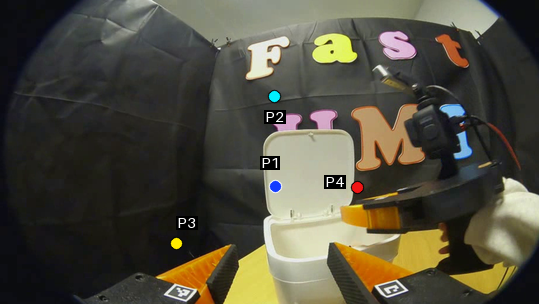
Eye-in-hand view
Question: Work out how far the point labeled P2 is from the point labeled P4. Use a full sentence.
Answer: A straight line from the point labeled P2 to the point labeled P4 would be 61.1 centimeters long.

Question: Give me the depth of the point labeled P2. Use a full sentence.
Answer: The point labeled P2 is at a depth of 87.4 centimeters.

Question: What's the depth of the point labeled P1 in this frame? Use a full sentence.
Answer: The depth of the point labeled P1 is 34.3 centimeters.

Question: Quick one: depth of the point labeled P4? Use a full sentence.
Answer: The point labeled P4 appears at a camera distance of 71.9 centimeters.

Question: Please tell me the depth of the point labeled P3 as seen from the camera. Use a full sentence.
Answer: The distance between the lens and the point labeled P3 is 65.0 centimeters.

